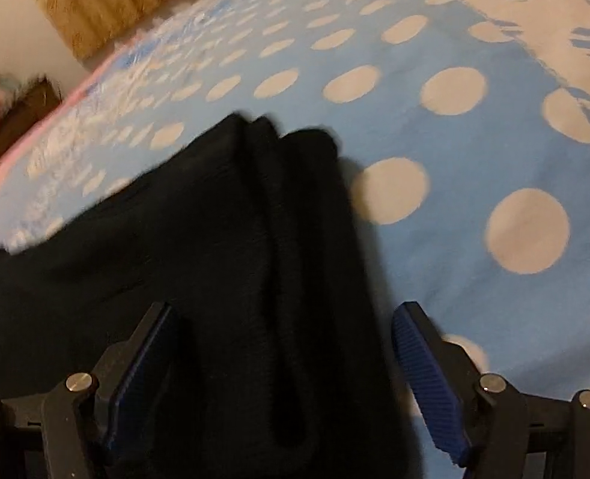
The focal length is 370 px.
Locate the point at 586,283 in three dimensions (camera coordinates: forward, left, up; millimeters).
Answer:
(85, -88, -15)

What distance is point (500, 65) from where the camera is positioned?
0.456ft

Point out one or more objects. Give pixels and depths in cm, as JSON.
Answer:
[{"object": "pants", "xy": [182, 295], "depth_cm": 12.2}]

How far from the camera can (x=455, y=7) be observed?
0.187m

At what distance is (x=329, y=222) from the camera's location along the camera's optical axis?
124 mm

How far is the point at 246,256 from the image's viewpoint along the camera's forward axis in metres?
0.115

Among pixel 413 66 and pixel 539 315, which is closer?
pixel 539 315

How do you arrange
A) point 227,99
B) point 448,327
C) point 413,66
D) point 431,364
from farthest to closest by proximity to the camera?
1. point 227,99
2. point 413,66
3. point 448,327
4. point 431,364

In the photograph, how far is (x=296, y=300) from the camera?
0.104 meters

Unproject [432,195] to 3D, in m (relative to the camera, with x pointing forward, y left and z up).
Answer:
(0.128, -0.050, 0.016)

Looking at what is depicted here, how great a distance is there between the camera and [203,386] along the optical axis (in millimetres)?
101

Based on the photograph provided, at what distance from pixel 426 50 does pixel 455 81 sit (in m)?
0.037

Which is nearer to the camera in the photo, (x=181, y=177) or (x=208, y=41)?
(x=181, y=177)

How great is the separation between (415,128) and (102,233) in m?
0.145

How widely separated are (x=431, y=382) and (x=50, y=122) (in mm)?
973

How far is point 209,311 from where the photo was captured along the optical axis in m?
0.113

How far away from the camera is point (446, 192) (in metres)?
0.126

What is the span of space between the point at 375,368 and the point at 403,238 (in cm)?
4.8
